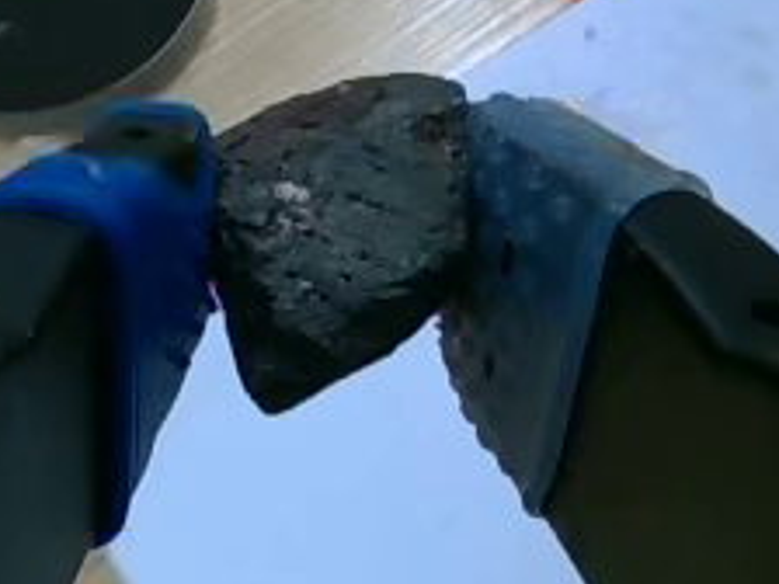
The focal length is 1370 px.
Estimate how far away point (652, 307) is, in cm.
9.9
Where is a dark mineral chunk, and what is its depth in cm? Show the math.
Location: (339, 248)
Endpoints: (336, 89), (343, 377)
Size in the image = √((343 - 336)² + (377 - 89)²) = 288 px
Real size ≈ 2.6 cm
Depth = focal length × real size / size in the image = 1370 × 2.6 / 288 = 12.4 cm
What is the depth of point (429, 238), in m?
0.121
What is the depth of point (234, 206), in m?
0.120
